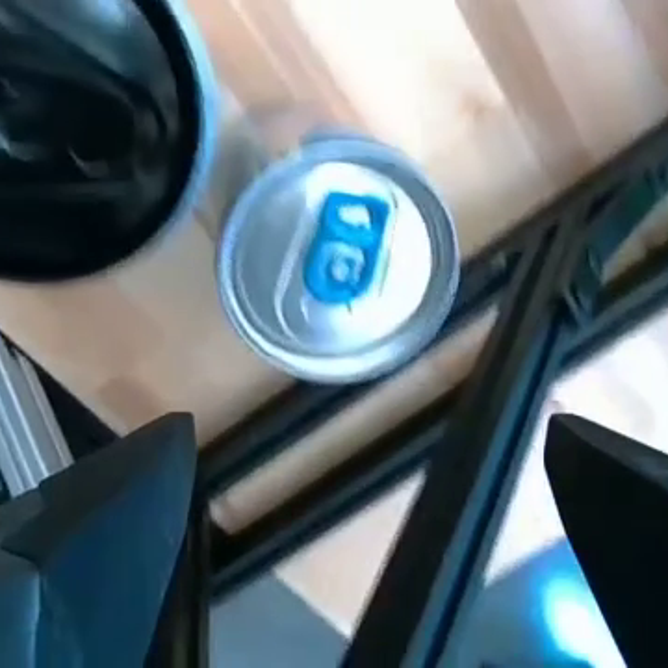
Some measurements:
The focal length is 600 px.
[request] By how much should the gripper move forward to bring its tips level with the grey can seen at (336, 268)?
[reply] 2.9 cm
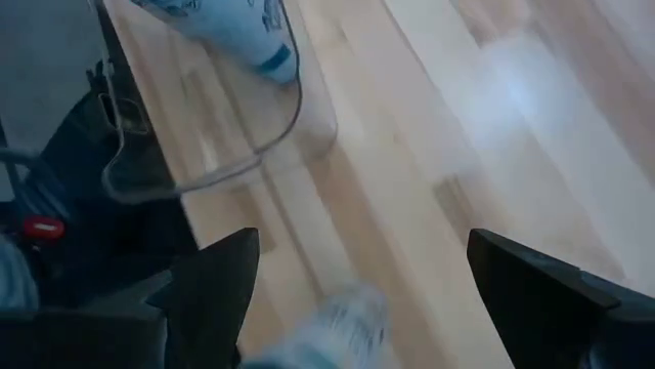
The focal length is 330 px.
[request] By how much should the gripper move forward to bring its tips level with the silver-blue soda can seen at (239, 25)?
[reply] 15.2 cm
